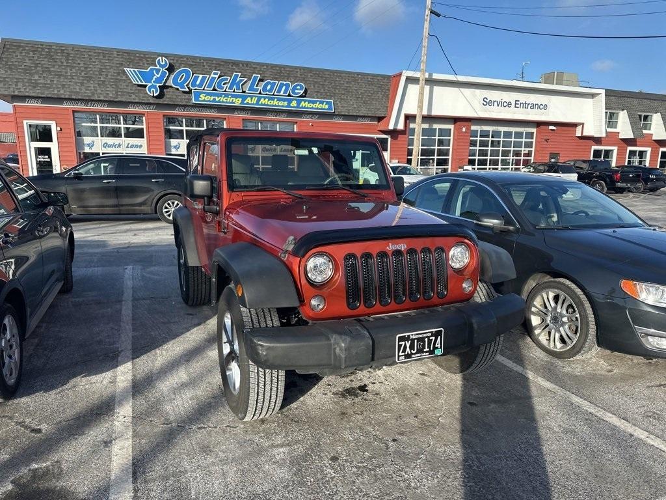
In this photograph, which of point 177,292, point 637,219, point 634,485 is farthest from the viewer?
point 177,292

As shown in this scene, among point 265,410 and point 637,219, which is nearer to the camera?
point 265,410

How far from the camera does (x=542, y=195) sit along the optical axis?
5191 millimetres

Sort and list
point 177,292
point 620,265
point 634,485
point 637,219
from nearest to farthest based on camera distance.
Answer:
point 634,485 < point 620,265 < point 637,219 < point 177,292

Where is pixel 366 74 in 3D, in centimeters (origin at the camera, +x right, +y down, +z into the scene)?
(159, -834, 2280)

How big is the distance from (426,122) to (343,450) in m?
24.4

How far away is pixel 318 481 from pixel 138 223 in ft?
36.4

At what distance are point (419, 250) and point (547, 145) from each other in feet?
96.0

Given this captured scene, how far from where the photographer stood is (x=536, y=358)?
4.32 m

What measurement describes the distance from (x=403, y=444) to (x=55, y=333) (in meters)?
3.68

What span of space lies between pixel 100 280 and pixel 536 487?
6.09 m

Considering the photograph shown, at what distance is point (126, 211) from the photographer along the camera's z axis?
12.0 meters

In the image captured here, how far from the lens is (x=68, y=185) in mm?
11578

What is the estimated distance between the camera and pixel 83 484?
2.60 metres

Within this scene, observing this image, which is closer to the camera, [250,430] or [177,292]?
[250,430]

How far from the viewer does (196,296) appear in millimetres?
5484

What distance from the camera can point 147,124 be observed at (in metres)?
19.8

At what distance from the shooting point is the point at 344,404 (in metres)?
3.49

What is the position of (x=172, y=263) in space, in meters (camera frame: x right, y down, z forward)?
(-2.66, 0.22, 7.93)

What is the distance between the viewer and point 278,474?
2.70 m

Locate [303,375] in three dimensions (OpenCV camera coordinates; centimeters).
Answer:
(-24, 103, 393)

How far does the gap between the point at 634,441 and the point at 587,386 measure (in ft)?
2.51
